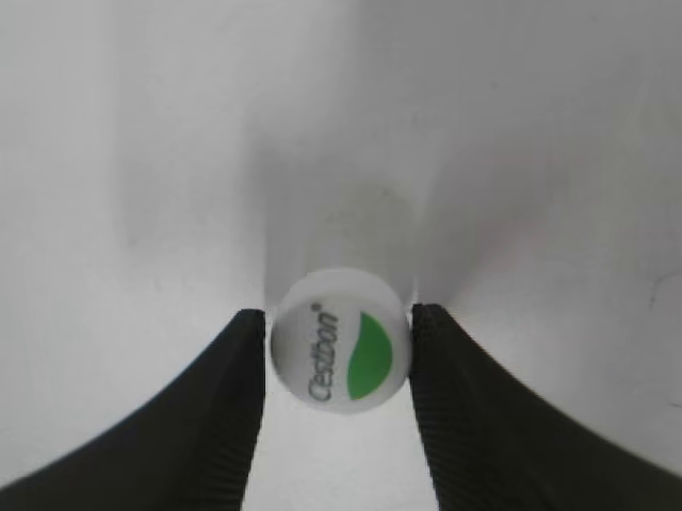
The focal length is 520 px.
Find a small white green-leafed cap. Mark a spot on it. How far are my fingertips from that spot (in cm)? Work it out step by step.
Where the fingertips would meet: at (338, 345), depth ≈ 12.1 cm
Small white green-leafed cap: at (339, 355), depth ≈ 10.9 cm
Forward = object depth - fingertip depth = 10.9 - 12.1 = -1.2 cm
Right of the fingertips ≈ 0.0 cm
Down from the fingertips ≈ -0.1 cm
Straight-line distance = √(forward² + right² + down²) = √((-1.2)² + 0.0² + (-0.1)²) = 1.2 cm
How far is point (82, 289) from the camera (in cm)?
13.3
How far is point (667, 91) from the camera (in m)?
0.102
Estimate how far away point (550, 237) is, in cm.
11.4
